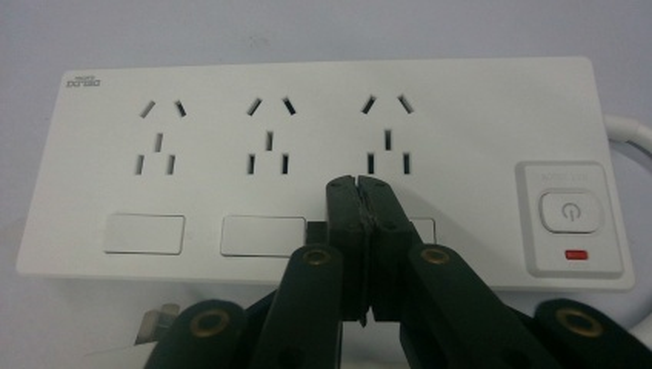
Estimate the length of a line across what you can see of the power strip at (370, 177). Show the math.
Actual size ≈ 21.1 cm
Edge pixels: (37, 184), (611, 172)
Size in the image = sqrt((611 - 37)^2 + (184 - 172)^2) = 574 px
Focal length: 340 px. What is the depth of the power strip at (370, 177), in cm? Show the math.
Distance = focal length * actual size / size in the image = 340 * 21.1 / 574 = 12.5 cm
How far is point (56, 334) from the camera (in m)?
0.139
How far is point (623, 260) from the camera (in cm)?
10.6
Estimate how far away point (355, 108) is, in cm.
12.7
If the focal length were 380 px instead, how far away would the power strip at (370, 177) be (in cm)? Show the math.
Distance = focal length * actual size / size in the image = 380 * 21.1 / 574 = 14.0 cm
